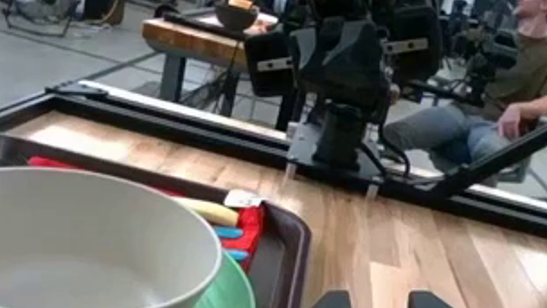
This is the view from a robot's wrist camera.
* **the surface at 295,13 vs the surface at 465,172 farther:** The surface at 465,172.
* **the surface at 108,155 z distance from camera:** 67.5cm.
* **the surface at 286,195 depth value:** 68.2cm.
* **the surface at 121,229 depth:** 40.2cm.
